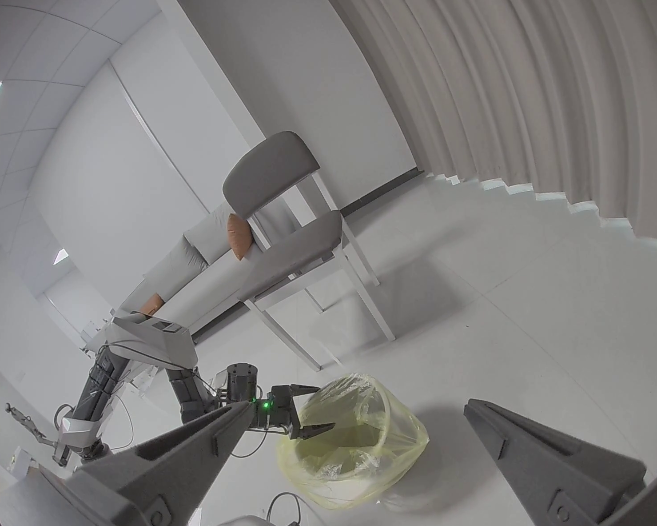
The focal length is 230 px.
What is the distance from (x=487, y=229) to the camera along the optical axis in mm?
966

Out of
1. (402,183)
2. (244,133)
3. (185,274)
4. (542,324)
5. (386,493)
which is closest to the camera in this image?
(386,493)

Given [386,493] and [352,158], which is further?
[352,158]

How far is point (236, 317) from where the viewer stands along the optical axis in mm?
1855

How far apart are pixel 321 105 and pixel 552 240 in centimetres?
209.6

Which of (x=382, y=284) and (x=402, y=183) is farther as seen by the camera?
(x=402, y=183)

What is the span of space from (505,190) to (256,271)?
1448mm

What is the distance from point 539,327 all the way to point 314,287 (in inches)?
48.36

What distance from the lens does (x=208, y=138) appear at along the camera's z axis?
6.502 feet

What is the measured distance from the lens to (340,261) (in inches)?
25.63

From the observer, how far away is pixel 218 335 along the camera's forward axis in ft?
5.897

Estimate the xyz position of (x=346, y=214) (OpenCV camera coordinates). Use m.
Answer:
(0.184, -0.504, 2.402)

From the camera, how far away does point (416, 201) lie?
169.9cm

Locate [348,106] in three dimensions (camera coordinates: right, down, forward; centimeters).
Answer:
(15.8, -147.8, 196.3)

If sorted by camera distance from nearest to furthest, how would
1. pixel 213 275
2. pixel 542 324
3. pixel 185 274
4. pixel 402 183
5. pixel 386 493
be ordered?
pixel 386 493, pixel 542 324, pixel 213 275, pixel 185 274, pixel 402 183

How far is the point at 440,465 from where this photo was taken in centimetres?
37.5

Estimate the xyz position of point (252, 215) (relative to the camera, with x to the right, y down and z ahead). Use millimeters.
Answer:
(-324, -204, 964)

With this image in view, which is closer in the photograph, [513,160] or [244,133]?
[513,160]

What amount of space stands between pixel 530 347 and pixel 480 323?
0.590ft

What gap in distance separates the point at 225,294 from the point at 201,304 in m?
0.244

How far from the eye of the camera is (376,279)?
1.106 meters

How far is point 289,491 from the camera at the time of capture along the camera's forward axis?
503 mm

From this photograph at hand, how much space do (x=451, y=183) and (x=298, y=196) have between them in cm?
118.9
